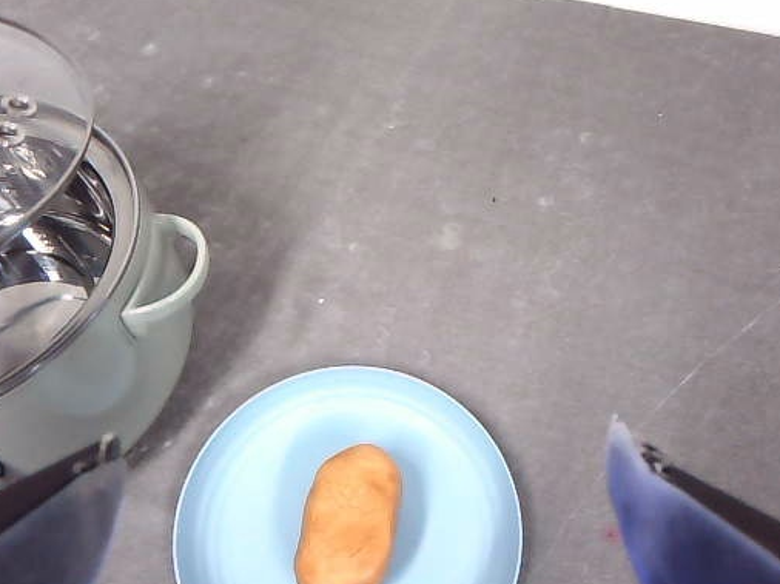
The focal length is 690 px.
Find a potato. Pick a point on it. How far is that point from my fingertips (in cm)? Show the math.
Where the fingertips would meet: pixel (370, 455), depth ≈ 13.4 cm
Potato: pixel (353, 500), depth ≈ 37.4 cm
Ahead = object depth - fingertip depth = 37.4 - 13.4 = 24.0 cm
Right of the fingertips ≈ -0.9 cm
Down from the fingertips ≈ 7.0 cm
Straight-line distance = sqrt(ahead^2 + right^2 + down^2) = sqrt(24.0^2 + (-0.9)^2 + 7.0^2) = 25.0 cm
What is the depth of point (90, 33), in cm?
69.1
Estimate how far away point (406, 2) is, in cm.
71.1
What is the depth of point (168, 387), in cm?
43.6
